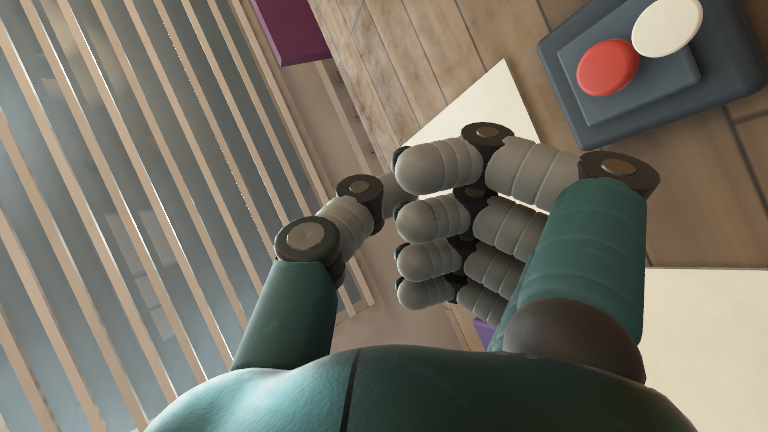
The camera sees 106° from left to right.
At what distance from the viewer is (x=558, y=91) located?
259mm

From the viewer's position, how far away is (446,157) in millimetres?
83

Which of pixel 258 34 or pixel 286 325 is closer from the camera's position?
pixel 286 325

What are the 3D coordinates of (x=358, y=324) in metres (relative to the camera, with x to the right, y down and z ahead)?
(-0.113, 0.482, 1.290)

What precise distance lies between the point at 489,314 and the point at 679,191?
0.768 ft

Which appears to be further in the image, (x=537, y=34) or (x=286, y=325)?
(x=537, y=34)

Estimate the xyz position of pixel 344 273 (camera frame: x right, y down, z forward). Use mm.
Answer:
(-15, 22, 113)

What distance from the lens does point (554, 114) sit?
0.297m

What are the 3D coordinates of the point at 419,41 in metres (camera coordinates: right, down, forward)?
(0.051, -0.250, 0.416)

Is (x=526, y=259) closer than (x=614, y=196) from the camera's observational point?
No

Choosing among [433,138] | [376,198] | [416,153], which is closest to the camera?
[416,153]

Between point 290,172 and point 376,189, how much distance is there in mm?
1088

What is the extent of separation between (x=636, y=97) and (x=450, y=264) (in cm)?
21.0

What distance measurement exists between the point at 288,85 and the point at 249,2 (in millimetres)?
411

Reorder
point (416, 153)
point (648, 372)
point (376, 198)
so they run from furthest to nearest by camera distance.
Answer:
point (648, 372), point (376, 198), point (416, 153)

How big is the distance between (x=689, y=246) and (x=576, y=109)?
5.87 inches

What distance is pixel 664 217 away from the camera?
0.827 ft

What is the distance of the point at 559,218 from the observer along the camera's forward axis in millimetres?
64

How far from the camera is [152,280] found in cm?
92.6

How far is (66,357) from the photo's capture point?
2.714 feet

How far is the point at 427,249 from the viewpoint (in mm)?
116

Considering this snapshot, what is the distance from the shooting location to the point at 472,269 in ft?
0.377
